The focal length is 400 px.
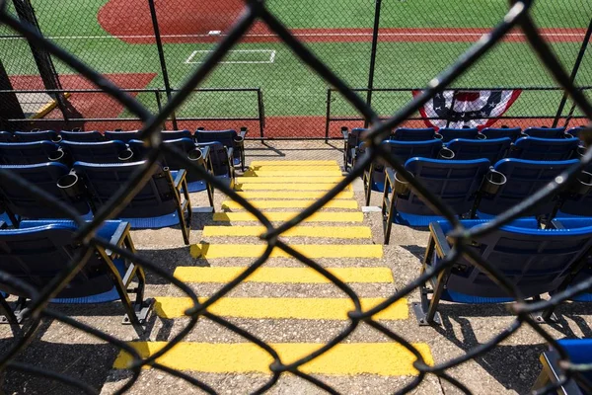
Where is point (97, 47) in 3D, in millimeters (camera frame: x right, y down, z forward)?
(-8194, -6161, 16500)

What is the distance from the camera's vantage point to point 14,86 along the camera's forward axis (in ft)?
41.8

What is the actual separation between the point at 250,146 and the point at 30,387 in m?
6.99

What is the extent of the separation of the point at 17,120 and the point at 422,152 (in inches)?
317

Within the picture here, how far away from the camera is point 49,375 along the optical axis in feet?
3.85

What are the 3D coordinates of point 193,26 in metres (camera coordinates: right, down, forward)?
(-4.72, -7.90, 18.48)

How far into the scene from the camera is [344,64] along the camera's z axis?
48.3 feet

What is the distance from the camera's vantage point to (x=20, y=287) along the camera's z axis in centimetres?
94

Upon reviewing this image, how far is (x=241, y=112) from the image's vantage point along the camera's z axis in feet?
37.0

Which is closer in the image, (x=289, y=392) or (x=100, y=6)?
(x=289, y=392)

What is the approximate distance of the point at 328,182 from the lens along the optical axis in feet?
22.5

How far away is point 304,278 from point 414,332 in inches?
42.2

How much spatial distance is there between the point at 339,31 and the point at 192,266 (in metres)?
16.3

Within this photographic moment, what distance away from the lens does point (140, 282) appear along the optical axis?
3420 millimetres

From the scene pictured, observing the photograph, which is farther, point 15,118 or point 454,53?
point 454,53

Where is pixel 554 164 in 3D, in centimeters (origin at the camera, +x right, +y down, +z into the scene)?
(237, -30, 368)

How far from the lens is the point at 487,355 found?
2932mm

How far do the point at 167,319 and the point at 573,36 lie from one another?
66.8ft

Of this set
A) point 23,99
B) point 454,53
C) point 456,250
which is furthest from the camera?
point 454,53

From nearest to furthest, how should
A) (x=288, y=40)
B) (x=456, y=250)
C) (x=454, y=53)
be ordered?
(x=288, y=40)
(x=456, y=250)
(x=454, y=53)

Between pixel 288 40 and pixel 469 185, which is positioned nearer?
pixel 288 40

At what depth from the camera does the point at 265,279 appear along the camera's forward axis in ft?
12.1

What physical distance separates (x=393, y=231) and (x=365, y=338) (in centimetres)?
201
